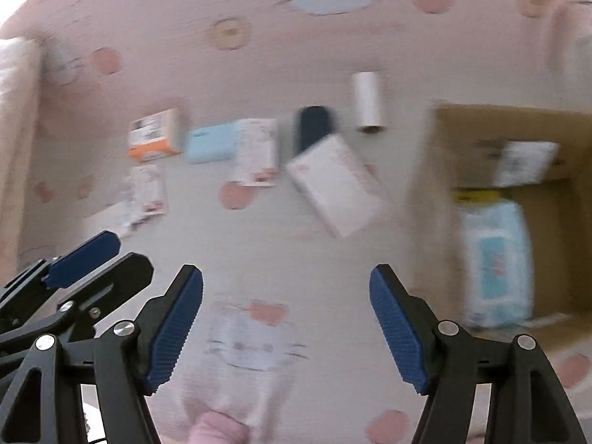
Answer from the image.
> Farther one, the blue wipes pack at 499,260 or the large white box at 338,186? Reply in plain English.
Of the blue wipes pack at 499,260 and the large white box at 338,186, the camera is farther from the large white box.
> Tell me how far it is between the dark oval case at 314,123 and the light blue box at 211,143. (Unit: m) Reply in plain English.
The distance from the dark oval case at 314,123 to the light blue box at 211,143 is 0.183 m.
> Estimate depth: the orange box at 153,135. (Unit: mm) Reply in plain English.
The camera sees the orange box at 153,135 at a depth of 517 mm.
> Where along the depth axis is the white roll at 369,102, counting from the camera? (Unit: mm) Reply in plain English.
The white roll at 369,102 lies at roughly 452 mm from the camera.
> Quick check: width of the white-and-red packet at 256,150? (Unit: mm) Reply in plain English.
In reality, the white-and-red packet at 256,150 is 69 mm wide.
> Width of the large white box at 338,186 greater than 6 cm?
yes
